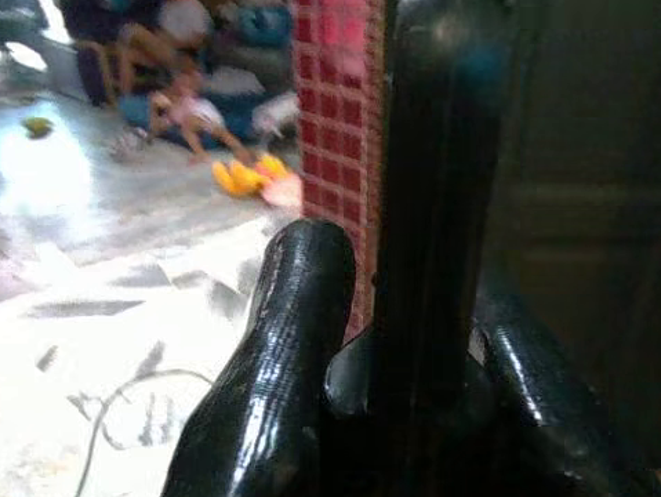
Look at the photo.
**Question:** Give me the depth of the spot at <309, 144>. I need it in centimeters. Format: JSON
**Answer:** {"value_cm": 92}

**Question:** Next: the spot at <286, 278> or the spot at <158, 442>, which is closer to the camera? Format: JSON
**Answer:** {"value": "spot at <286, 278>"}

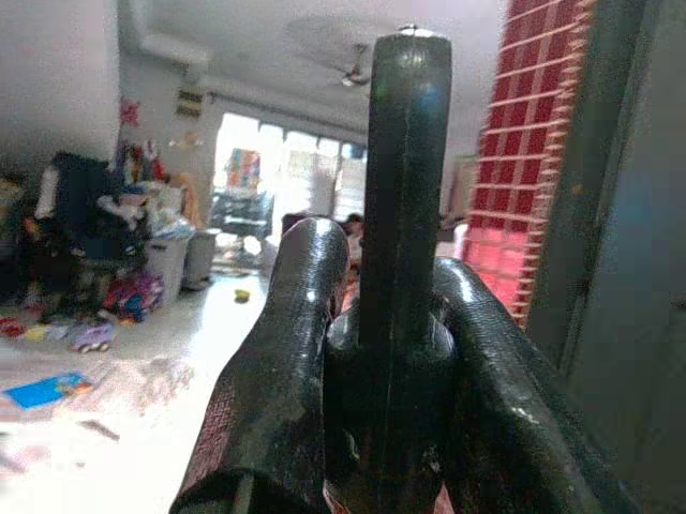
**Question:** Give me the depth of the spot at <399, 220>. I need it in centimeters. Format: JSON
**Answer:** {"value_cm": 6}

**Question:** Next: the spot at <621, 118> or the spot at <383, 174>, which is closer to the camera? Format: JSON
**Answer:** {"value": "spot at <383, 174>"}

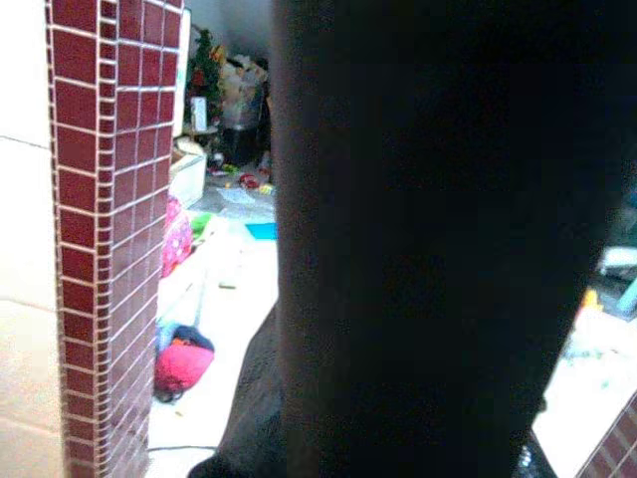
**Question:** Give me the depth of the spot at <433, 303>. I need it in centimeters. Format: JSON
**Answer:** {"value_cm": 7}

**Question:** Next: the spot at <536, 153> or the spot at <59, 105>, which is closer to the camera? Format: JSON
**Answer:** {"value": "spot at <536, 153>"}

